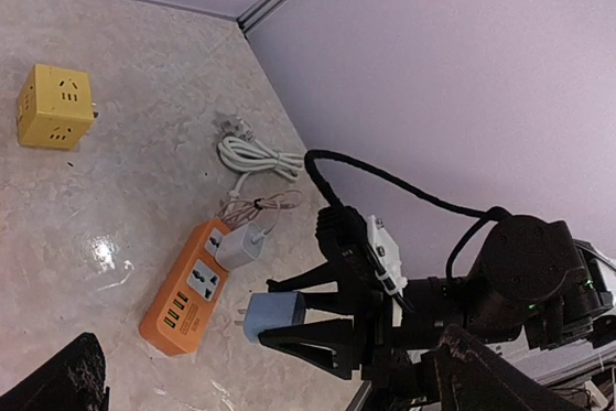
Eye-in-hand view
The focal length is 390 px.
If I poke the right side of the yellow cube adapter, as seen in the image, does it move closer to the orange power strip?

no

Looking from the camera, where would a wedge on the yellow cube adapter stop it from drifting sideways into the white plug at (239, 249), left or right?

right

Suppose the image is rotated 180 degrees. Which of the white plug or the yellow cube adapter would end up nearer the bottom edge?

the yellow cube adapter

